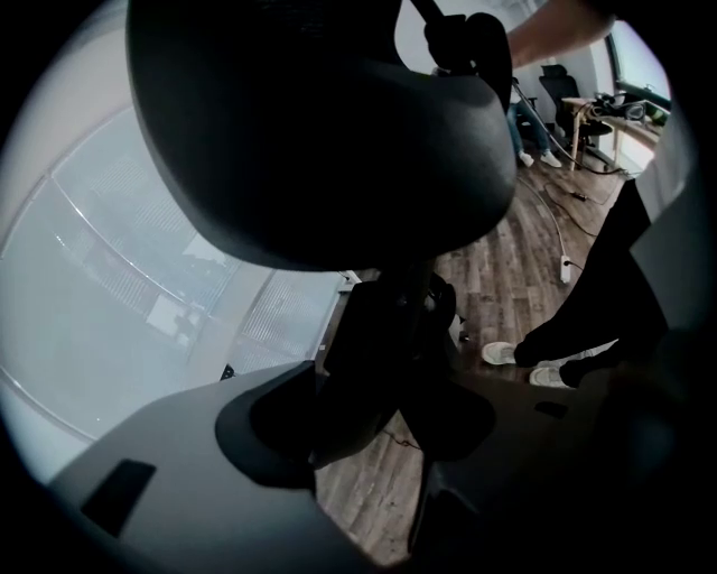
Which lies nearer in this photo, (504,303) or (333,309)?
(504,303)

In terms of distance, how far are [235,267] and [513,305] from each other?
1750 millimetres

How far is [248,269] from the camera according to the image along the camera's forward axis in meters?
1.017

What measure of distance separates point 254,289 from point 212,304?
29.4 cm

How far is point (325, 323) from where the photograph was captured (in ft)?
5.096

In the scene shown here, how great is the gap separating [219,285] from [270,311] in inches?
15.62

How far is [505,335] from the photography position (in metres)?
0.754

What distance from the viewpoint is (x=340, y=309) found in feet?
5.245

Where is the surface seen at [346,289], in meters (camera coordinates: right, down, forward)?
(-0.112, 0.051, 1.621)

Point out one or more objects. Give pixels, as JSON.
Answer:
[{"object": "backrest", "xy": [313, 133]}]

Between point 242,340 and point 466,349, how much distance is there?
1.403 m

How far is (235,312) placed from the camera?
942mm

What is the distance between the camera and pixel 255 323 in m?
1.046

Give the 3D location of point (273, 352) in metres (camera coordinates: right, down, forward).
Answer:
(-0.628, 0.508, 1.131)

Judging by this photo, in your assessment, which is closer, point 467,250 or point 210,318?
point 210,318

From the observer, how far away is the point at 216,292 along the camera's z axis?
0.854 meters

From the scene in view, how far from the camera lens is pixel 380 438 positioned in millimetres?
831
